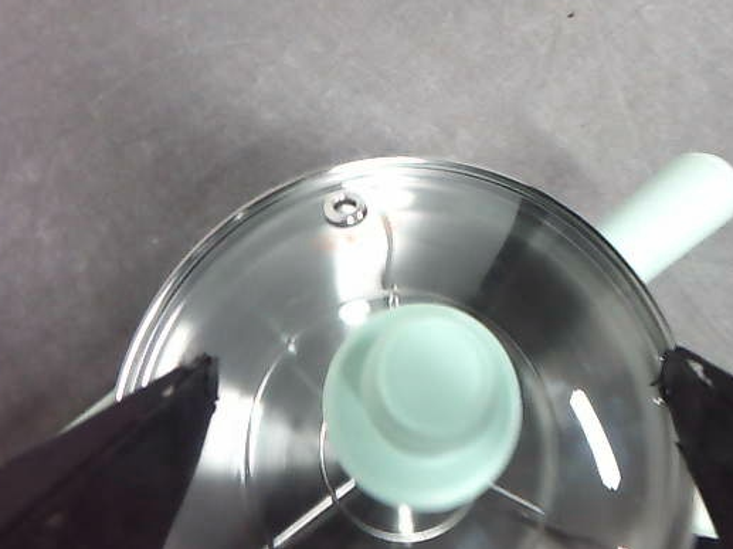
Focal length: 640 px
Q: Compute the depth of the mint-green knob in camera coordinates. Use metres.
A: Close to 0.139 metres.
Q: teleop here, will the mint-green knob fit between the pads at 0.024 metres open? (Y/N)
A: N.
